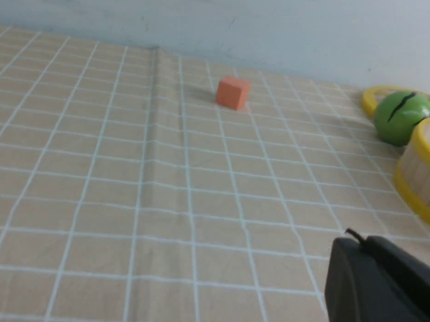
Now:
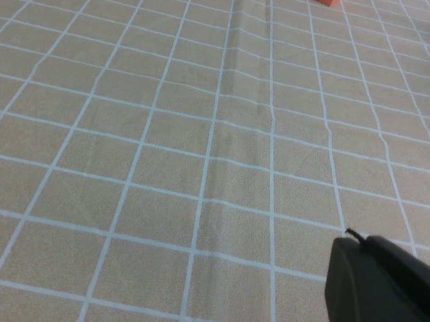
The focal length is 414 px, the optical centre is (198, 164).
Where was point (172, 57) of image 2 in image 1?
[90, 176]
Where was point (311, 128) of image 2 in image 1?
[230, 231]
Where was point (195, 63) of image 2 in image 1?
[113, 180]
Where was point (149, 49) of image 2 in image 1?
[67, 171]
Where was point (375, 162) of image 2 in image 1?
[292, 257]
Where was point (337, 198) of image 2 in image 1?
[260, 301]
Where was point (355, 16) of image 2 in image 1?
[261, 117]
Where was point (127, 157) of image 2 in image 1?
[44, 291]
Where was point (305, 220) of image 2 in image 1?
out of view
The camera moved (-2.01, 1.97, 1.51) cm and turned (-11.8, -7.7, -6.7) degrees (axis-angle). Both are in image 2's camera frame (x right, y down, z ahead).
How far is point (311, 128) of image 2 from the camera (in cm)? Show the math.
Same point in image 1: (230, 231)
Lens distortion: small
With the camera's turn undone = (230, 231) rotated by (11.8, 7.7, 6.7) degrees = (283, 152)
Parallax in x = 283 − 311 = -28 px
Pixels from centre = 283 − 198 = 85 px
Depth = (focal length × move right − pixels from centre × move ahead) ÷ parallax = (414 × (-2.01) − 85 × 1.51) ÷ (-28) = (-832.14 − 128.35) ÷ (-28) = -960.49 ÷ (-28) = 34.3 cm
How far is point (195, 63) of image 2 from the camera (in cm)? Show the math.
Same point in image 1: (113, 180)
Lens distortion: small
With the camera's turn undone = (113, 180) rotated by (11.8, 7.7, 6.7) degrees = (173, 88)
Parallax in y = 88 − 63 = 25 px
Pixels from centre = 88 − 164 = -76 px
Depth = (focal length × move down − pixels from centre × move ahead) ÷ parallax = (414 × 1.97 − (-76) × 1.51) ÷ 25 = (815.58 − (-114.76)) ÷ 25 = 930.34 ÷ 25 = 37.2 cm
